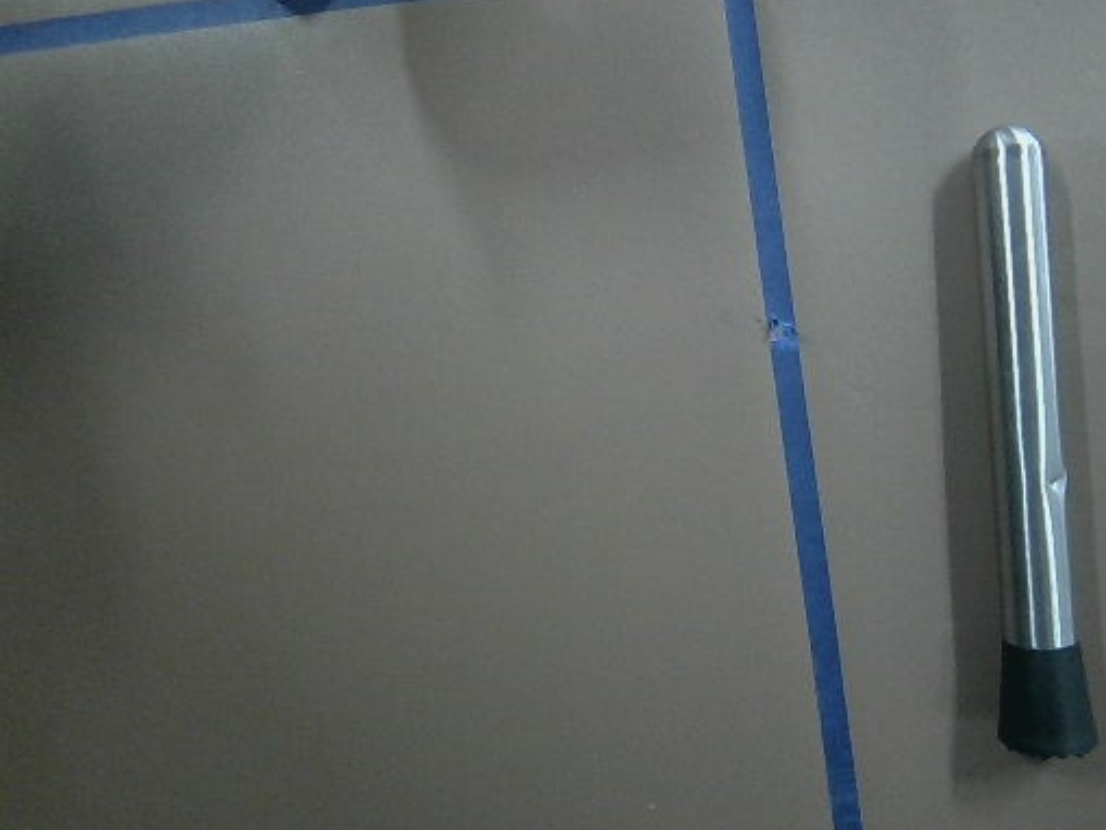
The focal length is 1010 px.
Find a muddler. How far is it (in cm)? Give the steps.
Location: (1031, 450)
Endpoints: (1022, 128), (1048, 760)
Apparent span = sqrt((1048 - 1022)^2 + (760 - 128)^2) = 633 px
Real span ≈ 21.1 cm
Distance = focal length * real span / apparent span = 1010 * 21.1 / 633 = 33.7 cm
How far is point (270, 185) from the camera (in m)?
0.346
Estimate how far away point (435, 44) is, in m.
0.346
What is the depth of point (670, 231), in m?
0.350
